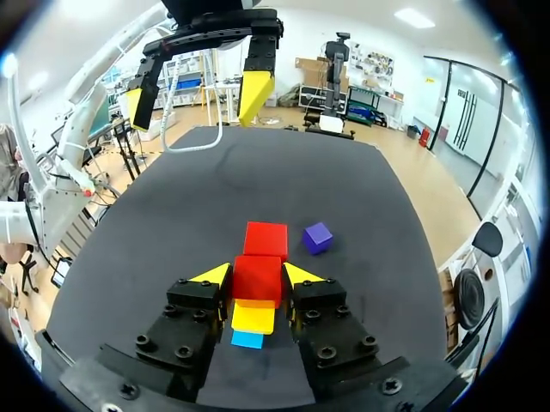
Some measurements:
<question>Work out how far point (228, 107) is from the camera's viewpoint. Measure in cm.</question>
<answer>258.6 cm.</answer>
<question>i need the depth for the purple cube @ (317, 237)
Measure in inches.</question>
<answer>9.4 in.</answer>
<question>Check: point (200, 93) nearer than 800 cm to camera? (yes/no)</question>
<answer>Yes.</answer>
